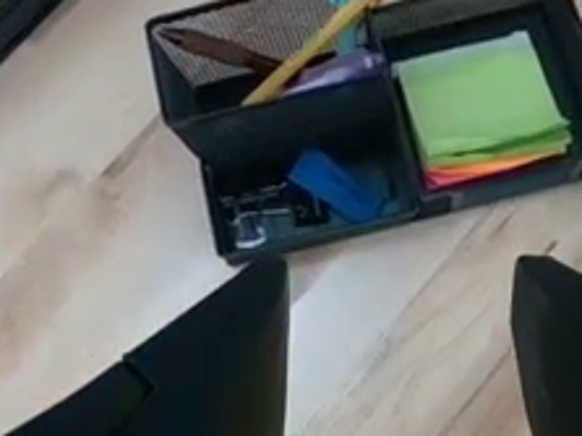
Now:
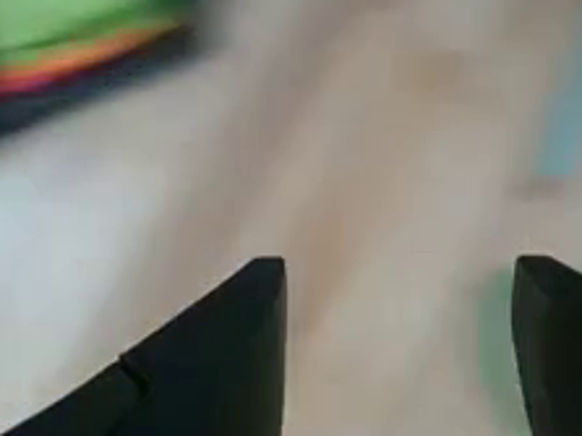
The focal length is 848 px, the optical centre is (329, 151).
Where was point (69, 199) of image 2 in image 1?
[470, 273]
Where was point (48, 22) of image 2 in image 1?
[482, 135]
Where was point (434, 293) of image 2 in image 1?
out of view
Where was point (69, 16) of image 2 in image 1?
[498, 133]
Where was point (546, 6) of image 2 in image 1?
out of view
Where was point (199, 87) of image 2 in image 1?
out of view
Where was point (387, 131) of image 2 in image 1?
out of view
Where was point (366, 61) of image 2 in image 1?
out of view
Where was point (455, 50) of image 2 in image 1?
out of view
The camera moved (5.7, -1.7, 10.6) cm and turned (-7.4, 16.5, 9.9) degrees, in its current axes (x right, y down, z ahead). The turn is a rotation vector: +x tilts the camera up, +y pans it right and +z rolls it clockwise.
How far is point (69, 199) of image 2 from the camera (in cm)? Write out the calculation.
Match in image 1: (470, 273)
Lens distortion: small
Corrected for the turn = (470, 273) rotated by (7.4, -16.5, -9.9) degrees = (234, 157)
Parallax in x = 234 - 69 = 165 px
Pixels from centre = 234 - 329 = -95 px
Depth = (focal length * move right - pixels from centre * move ahead) / parallax = (848 * 5.7 - (-95) * 10.6) / 165 = (4833.6 - (-1007)) / 165 = 5840.6 / 165 = 35.4 cm
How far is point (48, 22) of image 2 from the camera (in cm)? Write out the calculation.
Match in image 1: (482, 135)
Lens distortion: small
Corrected for the turn = (482, 135) rotated by (7.4, -16.5, -9.9) degrees = (222, 20)
Parallax in x = 222 - 48 = 174 px
Pixels from centre = 222 - 329 = -107 px
Depth = (focal length * move right - pixels from centre * move ahead) / parallax = (848 * 5.7 - (-107) * 10.6) / 174 = (4833.6 - (-1134.2)) / 174 = 5967.8 / 174 = 34.3 cm
